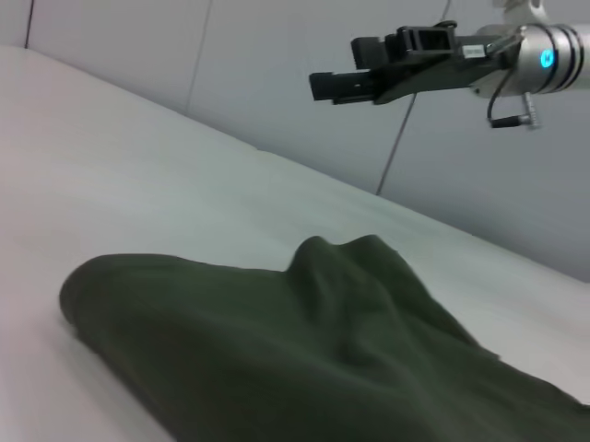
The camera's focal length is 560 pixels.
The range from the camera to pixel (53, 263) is 36.3cm.
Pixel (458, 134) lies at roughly 82.7cm from the camera.
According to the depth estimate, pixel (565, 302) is 62.3cm from the camera.
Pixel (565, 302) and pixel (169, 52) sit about 75.3cm from each other.
